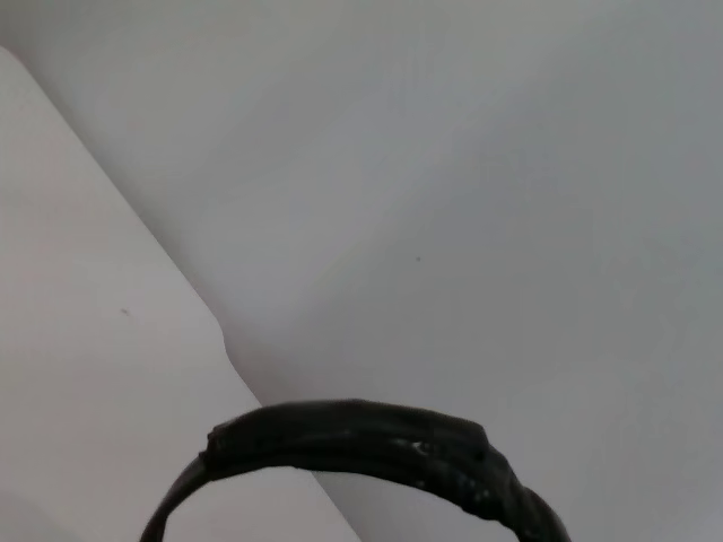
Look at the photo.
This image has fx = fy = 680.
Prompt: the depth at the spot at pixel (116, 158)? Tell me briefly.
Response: It's about 67 cm away.

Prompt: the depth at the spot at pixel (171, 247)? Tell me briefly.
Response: It's about 62 cm away.

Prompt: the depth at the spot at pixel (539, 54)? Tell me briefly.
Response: It's about 49 cm away.

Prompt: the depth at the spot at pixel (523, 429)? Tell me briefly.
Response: It's about 46 cm away.

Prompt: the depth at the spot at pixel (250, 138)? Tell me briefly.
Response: It's about 60 cm away.

